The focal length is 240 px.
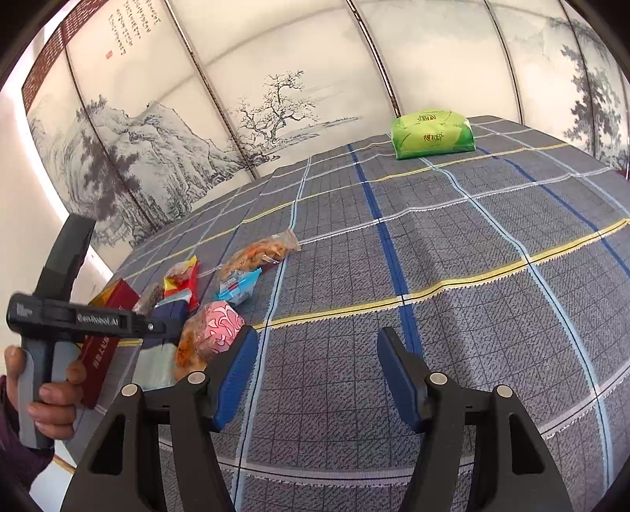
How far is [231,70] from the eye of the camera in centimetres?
51.8

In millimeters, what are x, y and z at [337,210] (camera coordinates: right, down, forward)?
(26, -69, 290)

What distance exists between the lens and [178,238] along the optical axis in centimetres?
51.5

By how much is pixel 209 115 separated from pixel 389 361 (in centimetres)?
82.4

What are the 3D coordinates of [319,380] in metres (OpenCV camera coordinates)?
(0.002, 0.068, 0.134)

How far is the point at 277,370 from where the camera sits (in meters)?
0.151

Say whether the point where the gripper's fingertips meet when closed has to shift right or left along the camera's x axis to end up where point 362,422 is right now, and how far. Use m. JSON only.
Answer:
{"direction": "right", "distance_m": 0.023}

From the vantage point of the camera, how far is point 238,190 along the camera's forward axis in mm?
607

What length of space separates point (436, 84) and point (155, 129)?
92.0 centimetres

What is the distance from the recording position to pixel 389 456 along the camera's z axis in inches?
3.36

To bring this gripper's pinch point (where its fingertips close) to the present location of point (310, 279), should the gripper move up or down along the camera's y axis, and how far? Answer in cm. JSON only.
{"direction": "up", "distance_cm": 2.6}

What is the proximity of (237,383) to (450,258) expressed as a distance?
6.39 inches

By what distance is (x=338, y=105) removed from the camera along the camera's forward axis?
585 mm

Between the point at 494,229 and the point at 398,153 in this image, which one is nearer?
the point at 494,229

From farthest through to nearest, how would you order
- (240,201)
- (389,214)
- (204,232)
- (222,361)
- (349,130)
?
(349,130) > (240,201) > (204,232) > (389,214) > (222,361)

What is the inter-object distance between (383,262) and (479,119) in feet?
1.880

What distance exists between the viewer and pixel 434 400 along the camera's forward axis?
0.204 feet

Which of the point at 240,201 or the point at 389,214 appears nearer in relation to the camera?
the point at 389,214

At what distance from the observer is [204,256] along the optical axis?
354 millimetres

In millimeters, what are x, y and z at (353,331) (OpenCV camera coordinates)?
(25, 42, 153)

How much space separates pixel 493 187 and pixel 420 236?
0.124 meters

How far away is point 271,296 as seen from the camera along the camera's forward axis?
0.213 metres

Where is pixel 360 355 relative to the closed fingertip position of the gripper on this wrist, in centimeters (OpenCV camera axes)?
(2.6, 1.7, 0.9)

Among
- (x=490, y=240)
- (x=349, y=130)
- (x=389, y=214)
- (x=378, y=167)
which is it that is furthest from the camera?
(x=349, y=130)

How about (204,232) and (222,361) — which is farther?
(204,232)

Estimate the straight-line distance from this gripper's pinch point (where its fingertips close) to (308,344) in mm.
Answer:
34

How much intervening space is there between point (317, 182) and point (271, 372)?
328mm
